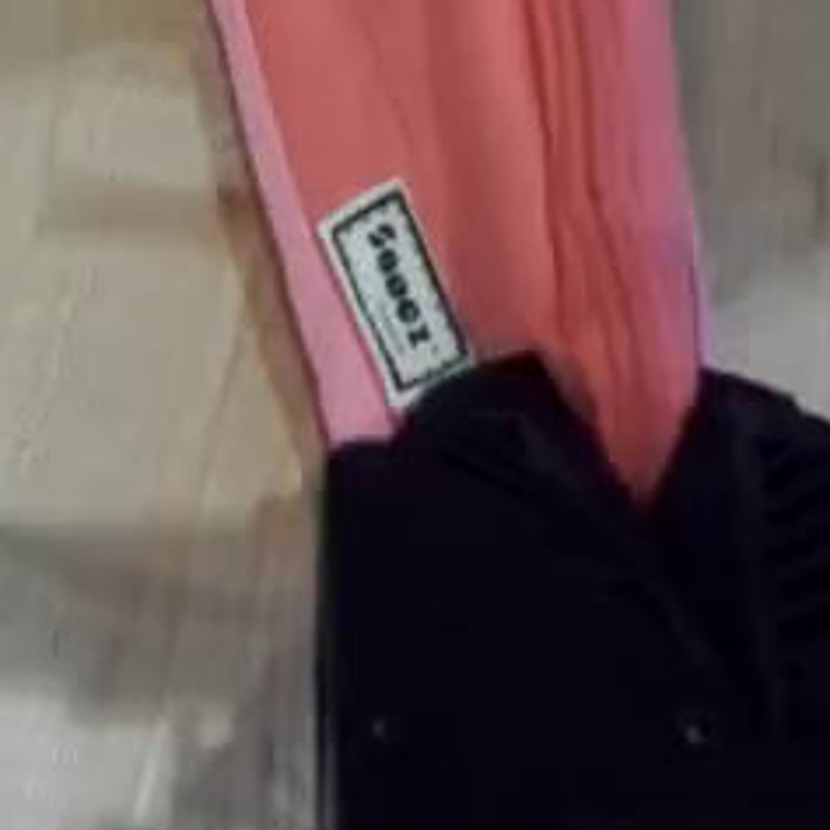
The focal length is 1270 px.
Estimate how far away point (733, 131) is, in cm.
28.7
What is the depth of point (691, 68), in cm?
29.1
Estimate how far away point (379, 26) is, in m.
0.204
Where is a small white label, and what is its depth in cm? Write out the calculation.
Location: (407, 320)
Edge pixels: (356, 311), (437, 277)
Size in pixels = sqrt((437 - 356)^2 + (311 - 277)^2) = 88 px
Actual size: about 1.5 cm
Distance from the camera = focal length * actual size / size in pixels = 1270 * 1.5 / 88 = 21.6 cm
